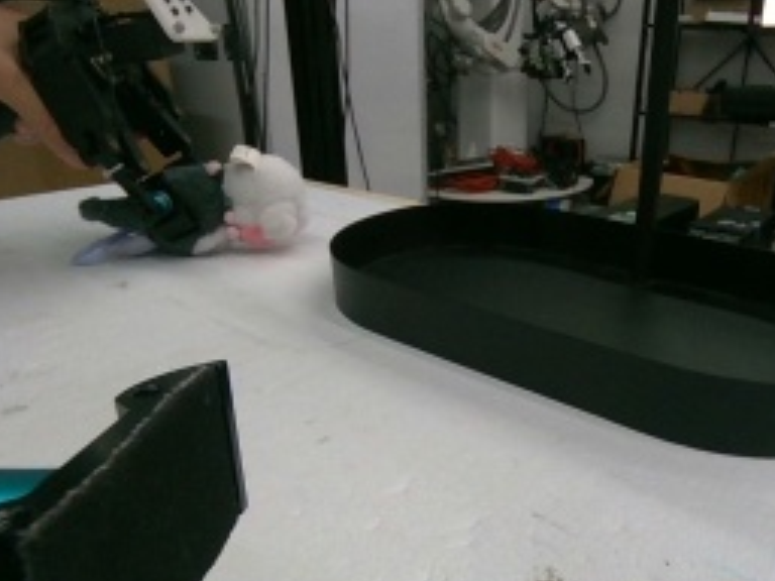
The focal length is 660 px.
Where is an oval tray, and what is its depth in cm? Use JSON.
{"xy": [725, 346], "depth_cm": 30.8}
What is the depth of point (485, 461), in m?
0.23
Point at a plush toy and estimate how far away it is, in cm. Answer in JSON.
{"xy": [243, 195], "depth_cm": 41.9}
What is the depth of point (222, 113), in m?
2.07
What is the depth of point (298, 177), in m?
0.44
